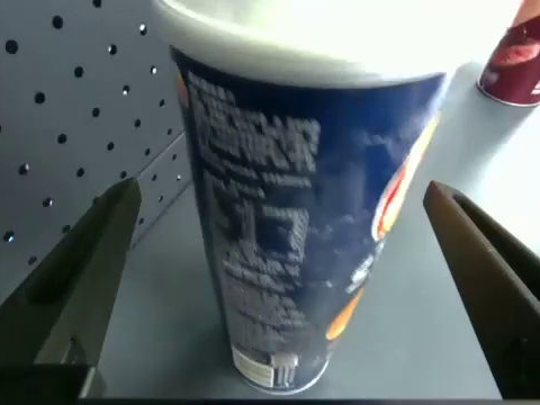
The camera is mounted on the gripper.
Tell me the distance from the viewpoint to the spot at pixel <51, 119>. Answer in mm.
182 millimeters
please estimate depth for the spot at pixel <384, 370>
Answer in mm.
218 millimeters
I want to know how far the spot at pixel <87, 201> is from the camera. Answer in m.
0.220 meters
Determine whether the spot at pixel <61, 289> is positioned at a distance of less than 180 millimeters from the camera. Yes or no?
yes
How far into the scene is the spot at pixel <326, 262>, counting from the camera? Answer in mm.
110 millimeters
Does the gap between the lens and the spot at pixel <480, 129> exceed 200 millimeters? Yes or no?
yes
